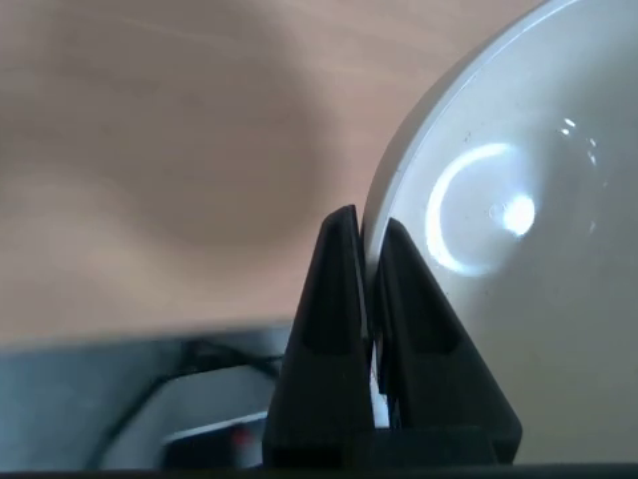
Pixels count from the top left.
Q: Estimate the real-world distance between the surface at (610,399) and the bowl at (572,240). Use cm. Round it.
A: 7
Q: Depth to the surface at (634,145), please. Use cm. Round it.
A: 17
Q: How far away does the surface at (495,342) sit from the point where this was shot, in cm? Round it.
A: 19
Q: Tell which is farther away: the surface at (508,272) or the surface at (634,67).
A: surface at (508,272)
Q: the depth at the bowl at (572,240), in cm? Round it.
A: 19
